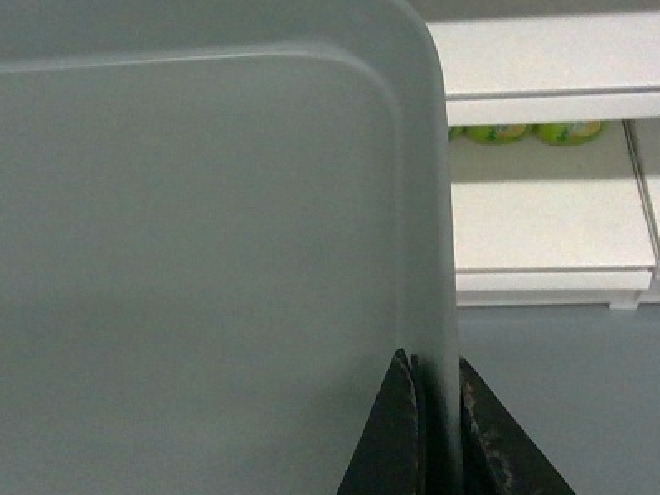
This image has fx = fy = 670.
The z-distance from the camera to the tray located at (120, 280) is 125 millimetres.
The z-distance from the camera to pixel (634, 259) is 817 millimetres.
The z-distance from the camera to pixel (136, 222) is 131 millimetres.
Measured from the camera, the farther of pixel (40, 421) and pixel (519, 245) is pixel (519, 245).
In the real scene, pixel (337, 95) and the tray located at (120, 280) are separated by 57 millimetres, point to point.
